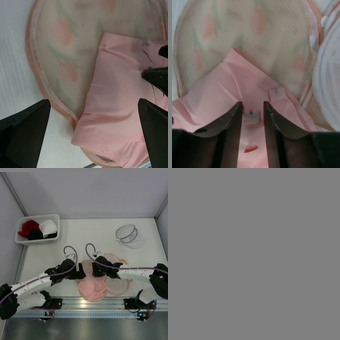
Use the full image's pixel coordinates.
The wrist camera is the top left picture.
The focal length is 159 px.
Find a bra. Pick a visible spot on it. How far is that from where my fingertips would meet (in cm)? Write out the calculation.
Where the fingertips would meet: at (93, 102), depth ≈ 14.9 cm
Bra: at (114, 119), depth ≈ 20.1 cm
Forward = object depth - fingertip depth = 20.1 - 14.9 = 5.2 cm
Right of the fingertips ≈ 2.8 cm
Down from the fingertips ≈ 2.8 cm
Straight-line distance = √(forward² + right² + down²) = √(5.2² + 2.8² + 2.8²) = 6.5 cm
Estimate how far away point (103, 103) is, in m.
0.196
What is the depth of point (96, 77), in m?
0.198
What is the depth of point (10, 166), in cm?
8.1
